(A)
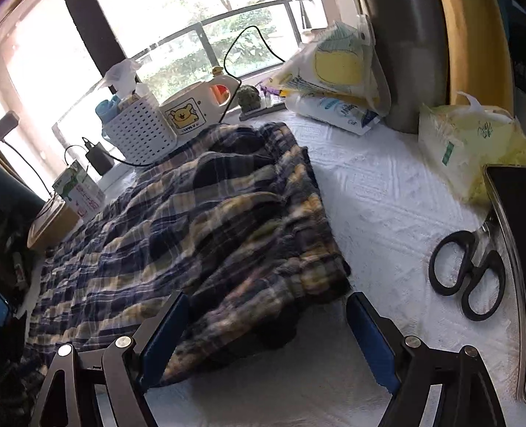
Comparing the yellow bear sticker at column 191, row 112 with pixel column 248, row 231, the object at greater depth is the yellow bear sticker at column 191, row 112.
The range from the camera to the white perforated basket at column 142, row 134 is 12.9 in.
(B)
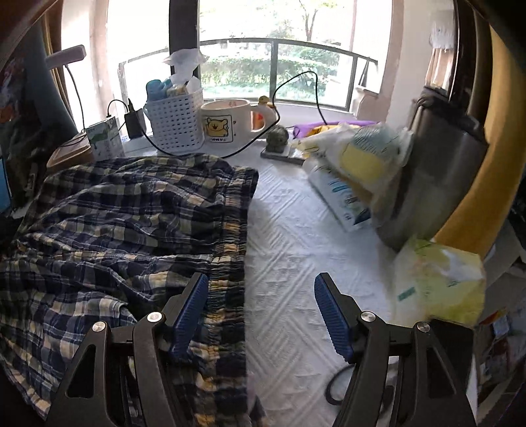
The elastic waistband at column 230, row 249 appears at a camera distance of 6.7 in.
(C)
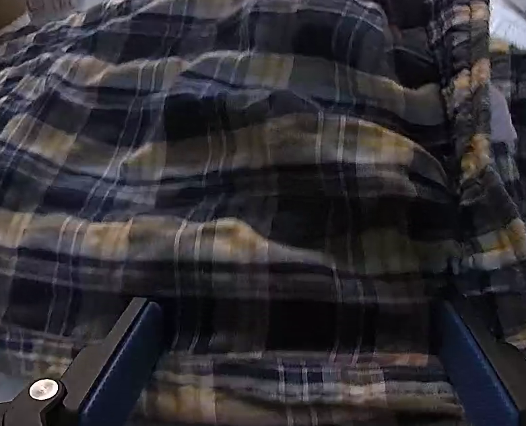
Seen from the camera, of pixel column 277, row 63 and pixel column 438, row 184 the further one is pixel column 277, row 63.
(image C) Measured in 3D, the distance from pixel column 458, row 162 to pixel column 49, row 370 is 5.7 in.
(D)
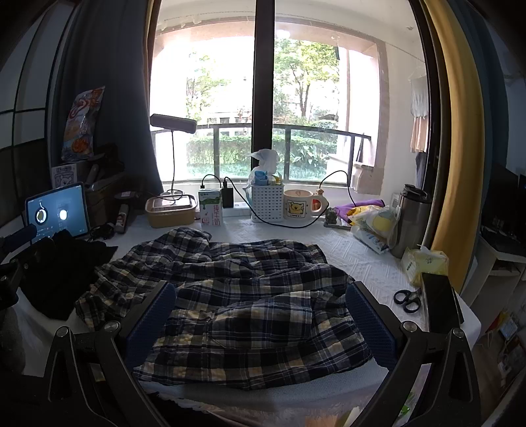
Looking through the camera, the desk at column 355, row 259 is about 16.3 in away.
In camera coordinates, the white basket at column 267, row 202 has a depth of 23.2 in.
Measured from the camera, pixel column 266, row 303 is 9.4 in away.
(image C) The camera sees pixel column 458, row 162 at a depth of 4.5 in.
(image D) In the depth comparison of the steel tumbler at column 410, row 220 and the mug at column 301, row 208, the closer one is the steel tumbler.
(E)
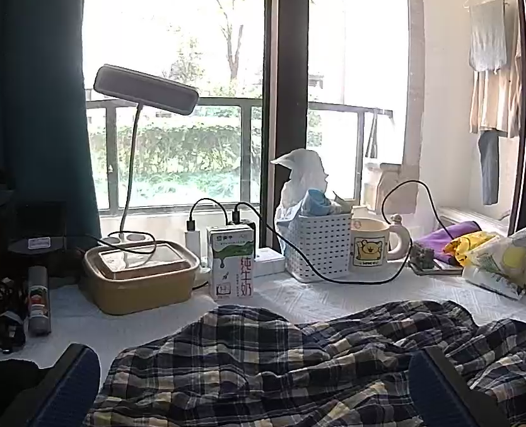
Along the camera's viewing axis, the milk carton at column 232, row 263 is 22.1 in out.
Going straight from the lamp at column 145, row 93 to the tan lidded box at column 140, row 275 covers 10.1 in.
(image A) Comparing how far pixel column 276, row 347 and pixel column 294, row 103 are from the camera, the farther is pixel column 294, row 103.
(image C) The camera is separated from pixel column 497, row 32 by 8.0 in.
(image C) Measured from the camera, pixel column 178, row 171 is 5.5 in away.
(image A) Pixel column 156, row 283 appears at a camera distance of 5.3 in.
